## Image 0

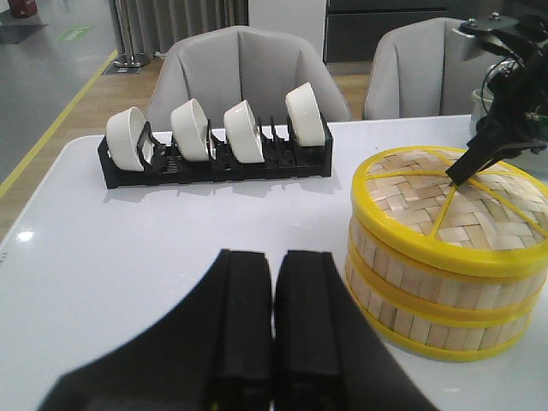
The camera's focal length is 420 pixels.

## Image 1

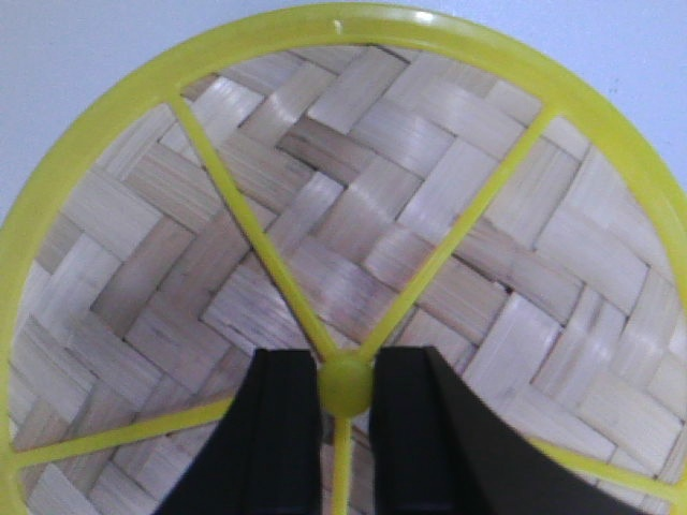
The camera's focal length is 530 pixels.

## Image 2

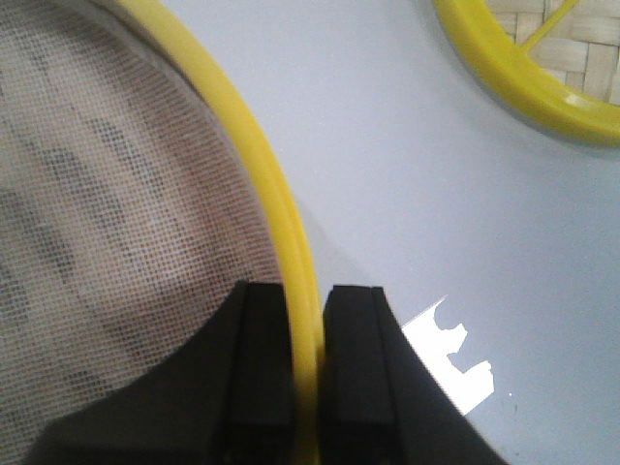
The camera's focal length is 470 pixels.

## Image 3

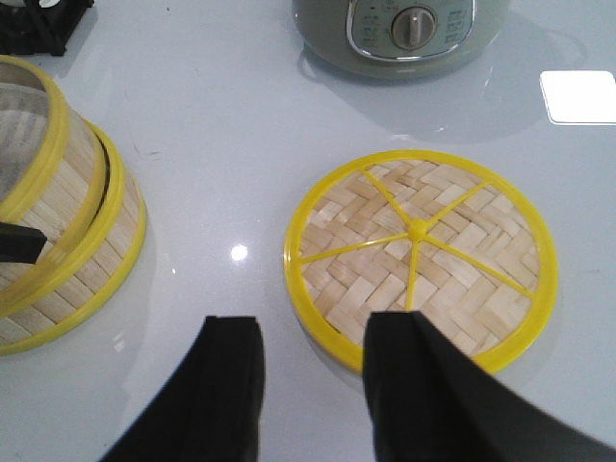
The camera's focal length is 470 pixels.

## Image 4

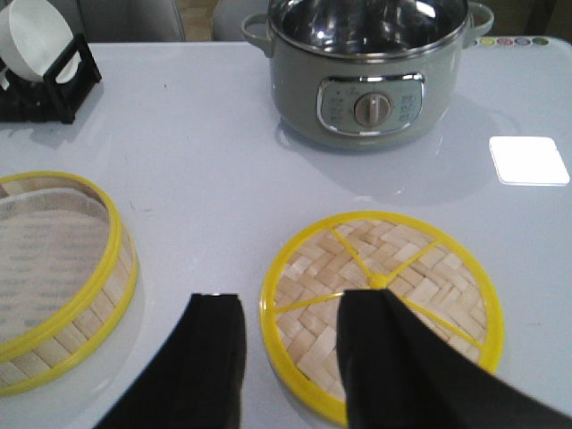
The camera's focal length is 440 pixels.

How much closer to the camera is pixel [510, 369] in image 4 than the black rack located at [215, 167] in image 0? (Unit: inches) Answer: 14.5 in
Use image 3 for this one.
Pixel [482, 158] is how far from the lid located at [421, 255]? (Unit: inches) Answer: 6.3 in
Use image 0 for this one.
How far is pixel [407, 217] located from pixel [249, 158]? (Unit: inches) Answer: 14.7 in
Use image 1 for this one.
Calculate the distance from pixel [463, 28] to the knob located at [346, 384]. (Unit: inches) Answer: 4.4 in
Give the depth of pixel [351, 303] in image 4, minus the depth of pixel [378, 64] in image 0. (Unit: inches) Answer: -39.6 in
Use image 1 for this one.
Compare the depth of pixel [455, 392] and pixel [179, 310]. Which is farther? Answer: pixel [179, 310]
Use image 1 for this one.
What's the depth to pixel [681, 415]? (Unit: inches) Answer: 5.3 in
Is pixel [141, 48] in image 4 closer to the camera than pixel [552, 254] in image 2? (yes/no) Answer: no
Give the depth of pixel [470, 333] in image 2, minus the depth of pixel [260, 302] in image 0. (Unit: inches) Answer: 5.7 in
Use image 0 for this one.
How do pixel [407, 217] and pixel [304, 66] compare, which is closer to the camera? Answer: pixel [407, 217]
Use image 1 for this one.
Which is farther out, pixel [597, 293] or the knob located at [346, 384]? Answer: pixel [597, 293]
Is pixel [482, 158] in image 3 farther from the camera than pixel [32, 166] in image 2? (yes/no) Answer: yes
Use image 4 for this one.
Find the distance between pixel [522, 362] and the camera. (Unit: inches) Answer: 15.3 in
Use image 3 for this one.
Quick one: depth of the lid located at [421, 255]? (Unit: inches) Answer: 14.6 in
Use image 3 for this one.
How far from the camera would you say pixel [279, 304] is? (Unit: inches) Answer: 15.7 in
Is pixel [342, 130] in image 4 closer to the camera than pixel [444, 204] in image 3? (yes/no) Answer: no
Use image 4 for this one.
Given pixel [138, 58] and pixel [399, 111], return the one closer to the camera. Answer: pixel [399, 111]
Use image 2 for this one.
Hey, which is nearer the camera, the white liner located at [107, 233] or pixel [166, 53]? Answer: pixel [166, 53]
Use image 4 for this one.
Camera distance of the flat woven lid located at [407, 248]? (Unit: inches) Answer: 17.3 in
